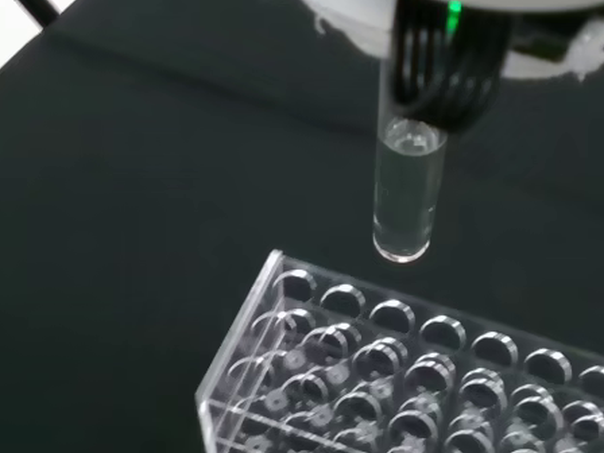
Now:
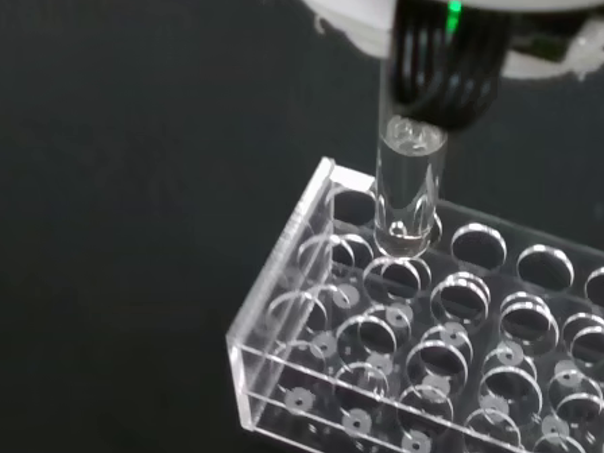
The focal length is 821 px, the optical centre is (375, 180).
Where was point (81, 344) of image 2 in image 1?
[78, 405]
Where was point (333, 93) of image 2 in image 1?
[285, 190]
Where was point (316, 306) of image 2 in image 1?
[269, 368]
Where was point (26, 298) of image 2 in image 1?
[32, 368]
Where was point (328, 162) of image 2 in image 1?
[276, 253]
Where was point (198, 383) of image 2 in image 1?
[174, 434]
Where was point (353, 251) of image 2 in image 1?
[297, 324]
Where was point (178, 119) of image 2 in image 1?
[156, 215]
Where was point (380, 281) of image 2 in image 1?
[319, 346]
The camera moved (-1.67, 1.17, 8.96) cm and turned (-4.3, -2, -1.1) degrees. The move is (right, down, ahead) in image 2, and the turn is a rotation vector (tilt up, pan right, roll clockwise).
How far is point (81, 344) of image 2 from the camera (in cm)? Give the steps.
Match in image 1: (78, 405)
Lens distortion: small
Without the rotation = (78, 405) rotated by (4.3, 2, 1.1) degrees = (111, 332)
Disparity in x = 111 - 81 = 30 px
Pixels from centre = 111 - 375 = -264 px
Depth = (focal length * move right - pixels from centre * move ahead) / disparity = (821 * (-1.67) - (-264) * 8.96) / 30 = (-1371.07 - (-2365.44)) / 30 = 994.37 / 30 = 33.1 cm
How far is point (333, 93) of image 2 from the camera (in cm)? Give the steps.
Match in image 1: (285, 190)
Lens distortion: small
Without the rotation = (285, 190) rotated by (4.3, 2, 1.1) degrees = (314, 127)
Disparity in y = 127 - 93 = 34 px
Pixels from centre = 127 - 180 = -53 px
Depth = (focal length * move down - pixels from centre * move ahead) / disparity = (821 * 1.17 - (-53) * 8.96) / 34 = (960.57 - (-474.88)) / 34 = 1435.45 / 34 = 42.2 cm
